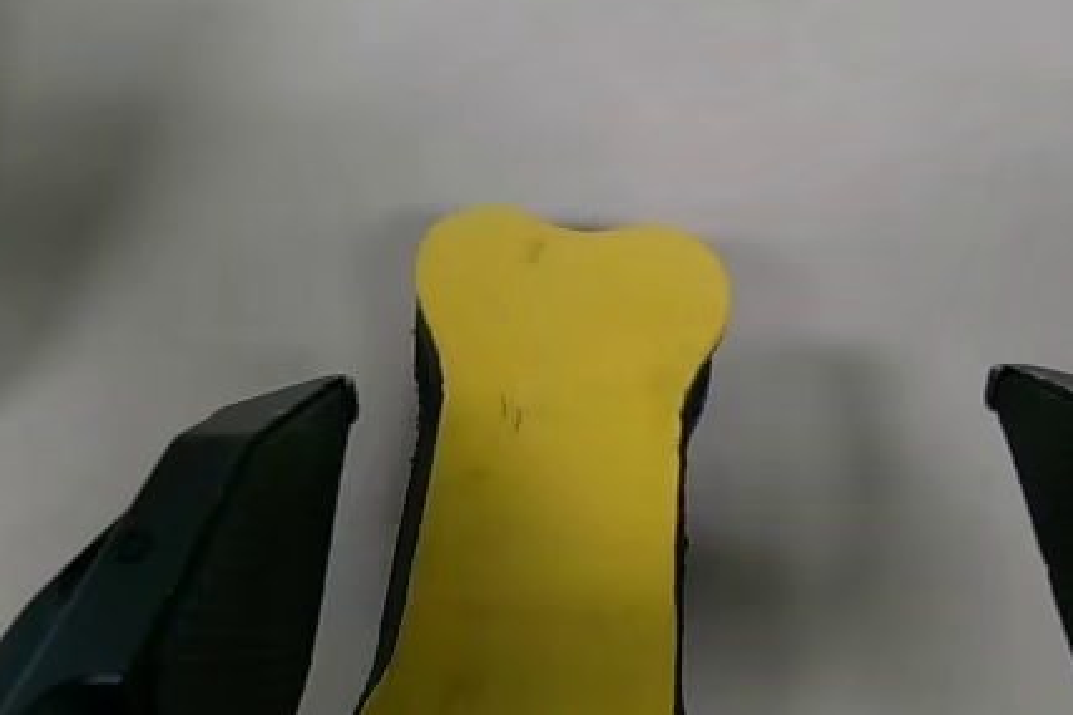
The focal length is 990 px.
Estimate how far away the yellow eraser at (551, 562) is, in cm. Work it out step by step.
True size ≈ 2.9 cm
Edges: (400, 541), (683, 581)
Size in the image = √((683 - 400)² + (581 - 541)²) = 286 px
Depth = focal length · true size / size in the image = 990 · 2.9 / 286 = 10.0 cm
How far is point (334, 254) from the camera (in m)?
0.126
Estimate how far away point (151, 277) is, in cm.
12.2
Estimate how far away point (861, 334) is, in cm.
12.8
